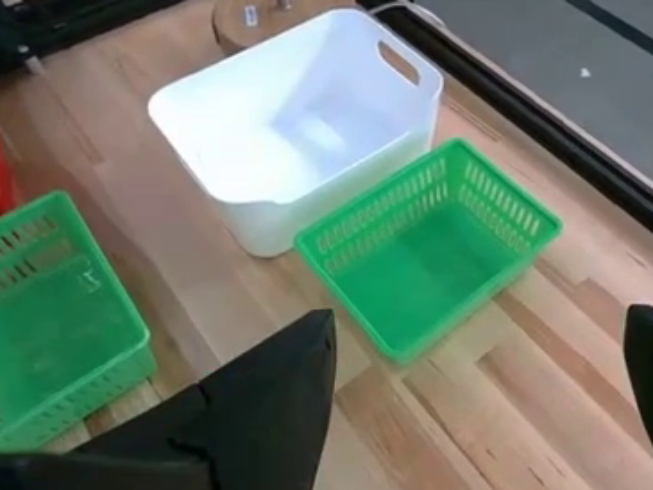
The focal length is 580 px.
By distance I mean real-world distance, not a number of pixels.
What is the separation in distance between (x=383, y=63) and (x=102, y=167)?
0.851 ft

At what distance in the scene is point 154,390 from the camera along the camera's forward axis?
1.360ft

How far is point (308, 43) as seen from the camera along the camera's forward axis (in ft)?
1.66

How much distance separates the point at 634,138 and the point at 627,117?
97 millimetres

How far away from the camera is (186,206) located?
50.4cm

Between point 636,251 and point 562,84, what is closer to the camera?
point 636,251

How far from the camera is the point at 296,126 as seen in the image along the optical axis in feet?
1.76

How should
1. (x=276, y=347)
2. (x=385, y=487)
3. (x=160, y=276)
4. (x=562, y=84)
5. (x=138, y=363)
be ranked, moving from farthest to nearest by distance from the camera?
1. (x=562, y=84)
2. (x=160, y=276)
3. (x=138, y=363)
4. (x=385, y=487)
5. (x=276, y=347)

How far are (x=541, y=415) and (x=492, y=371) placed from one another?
0.141ft

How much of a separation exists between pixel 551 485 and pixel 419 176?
0.23 meters

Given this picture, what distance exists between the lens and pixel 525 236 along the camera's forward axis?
0.41 meters

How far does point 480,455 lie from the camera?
35.7 centimetres

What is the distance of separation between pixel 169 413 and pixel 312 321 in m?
0.03

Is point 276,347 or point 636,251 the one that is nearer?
point 276,347

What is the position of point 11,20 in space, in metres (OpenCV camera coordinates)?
(-0.307, -0.223, 0.630)

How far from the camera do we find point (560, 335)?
39.2cm

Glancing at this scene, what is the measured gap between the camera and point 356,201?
41.1 centimetres

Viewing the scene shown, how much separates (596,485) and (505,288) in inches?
5.75

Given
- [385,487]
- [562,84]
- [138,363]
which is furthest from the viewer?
[562,84]

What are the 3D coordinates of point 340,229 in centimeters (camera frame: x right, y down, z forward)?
(1.2, -1.1, 41.8)

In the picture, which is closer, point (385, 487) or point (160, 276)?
point (385, 487)

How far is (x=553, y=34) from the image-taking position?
205.7cm

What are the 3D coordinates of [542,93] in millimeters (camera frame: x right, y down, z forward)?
(741, -520, 1887)
